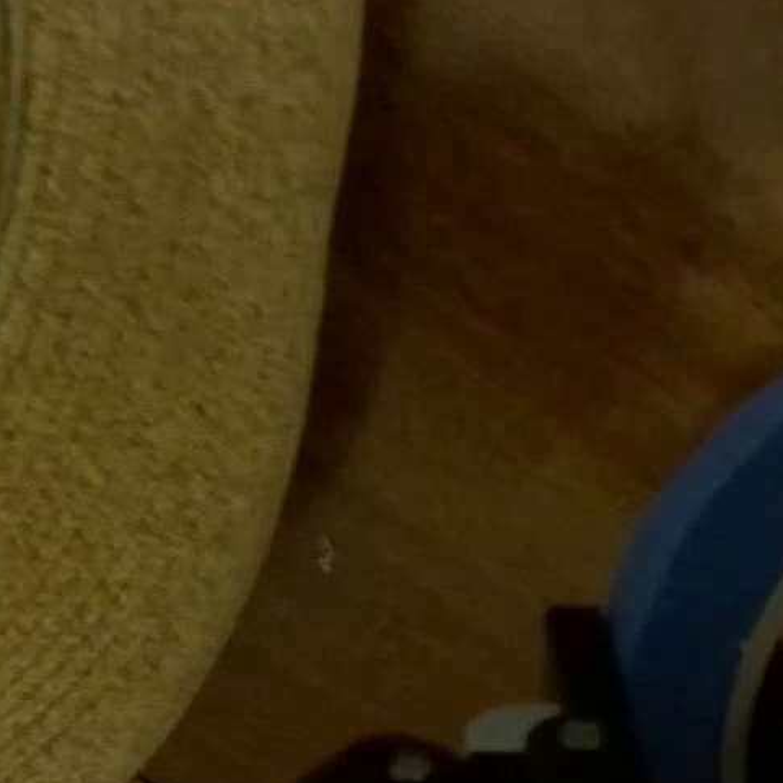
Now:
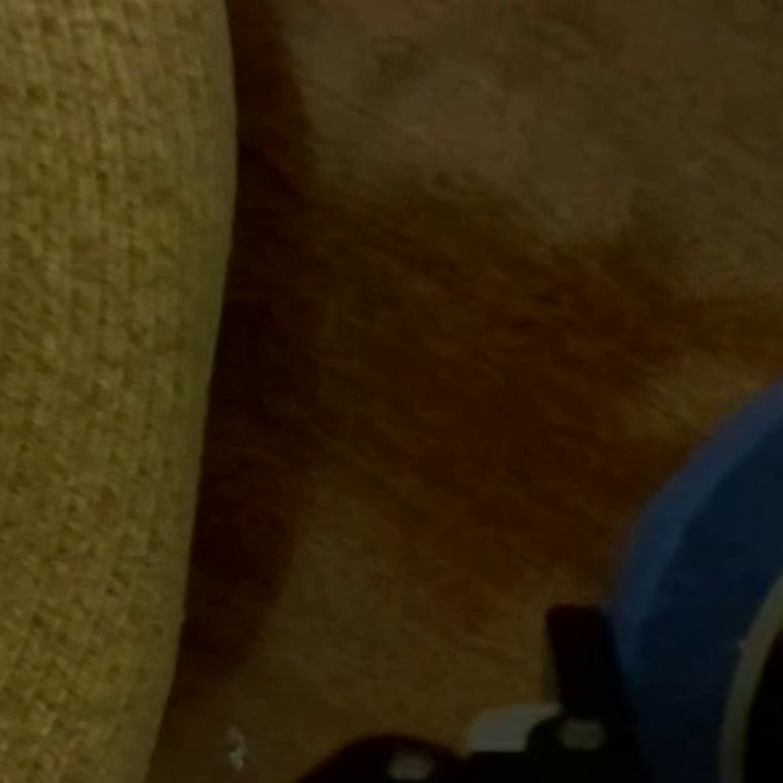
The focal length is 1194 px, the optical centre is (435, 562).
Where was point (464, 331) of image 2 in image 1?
[545, 194]
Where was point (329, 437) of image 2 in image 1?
[421, 285]
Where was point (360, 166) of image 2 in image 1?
[462, 41]
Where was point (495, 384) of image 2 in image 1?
[569, 244]
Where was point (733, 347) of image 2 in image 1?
[782, 219]
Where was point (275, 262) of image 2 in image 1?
[382, 125]
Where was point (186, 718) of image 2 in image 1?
[283, 528]
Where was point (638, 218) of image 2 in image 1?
[706, 98]
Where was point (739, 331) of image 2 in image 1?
out of view
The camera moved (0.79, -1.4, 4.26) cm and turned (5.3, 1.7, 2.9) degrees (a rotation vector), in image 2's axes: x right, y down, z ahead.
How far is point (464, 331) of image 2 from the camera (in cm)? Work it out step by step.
Match in image 1: (545, 194)
Lens distortion: small
Corrected for the turn = (545, 194) rotated by (-5.3, -1.7, -2.9) degrees = (492, 308)
Disparity in x = 492 - 464 = 28 px
Pixels from centre = 492 - 435 = 57 px
Depth = (focal length × move right - pixels from centre × move ahead) / disparity = (1194 × 0.79 - 57 × 4.26) / 28 = (943.26 - 242.82) / 28 = 700.44 / 28 = 25.0 cm
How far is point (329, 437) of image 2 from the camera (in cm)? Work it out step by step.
Match in image 1: (421, 285)
Lens distortion: small
Corrected for the turn = (421, 285) rotated by (-5.3, -1.7, -2.9) degrees = (375, 401)
Disparity in x = 375 - 329 = 46 px
Pixels from centre = 375 - 435 = -60 px
Depth = (focal length × move right - pixels from centre × move ahead) / disparity = (1194 × 0.79 - (-60) × 4.26) / 46 = (943.26 - (-255.6)) / 46 = 1198.86 / 46 = 26.1 cm
